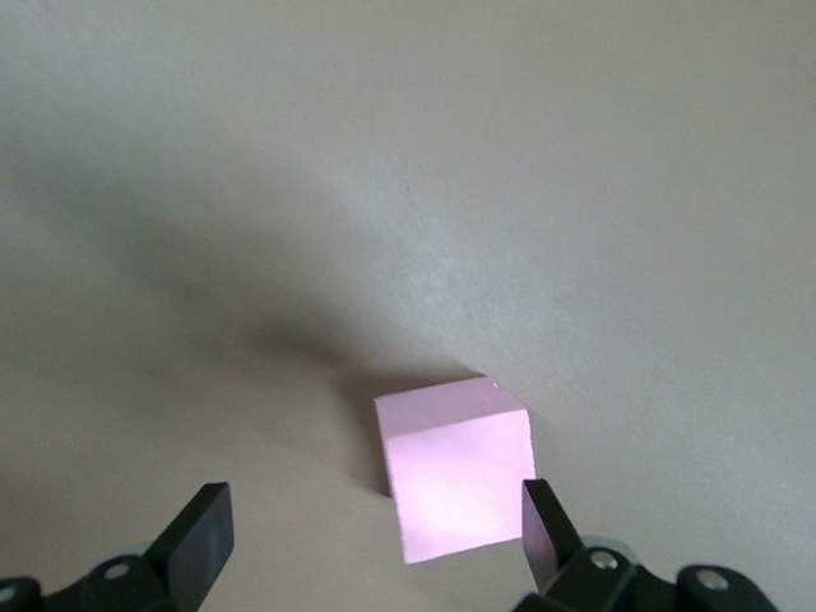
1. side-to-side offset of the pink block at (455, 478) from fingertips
Right 0.030 meters
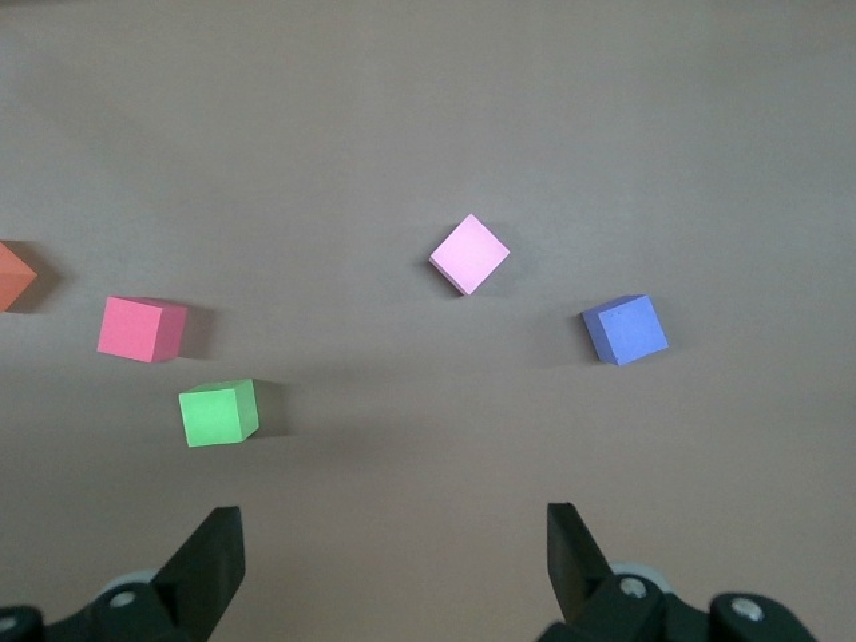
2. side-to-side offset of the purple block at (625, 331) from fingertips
Right 0.219 meters
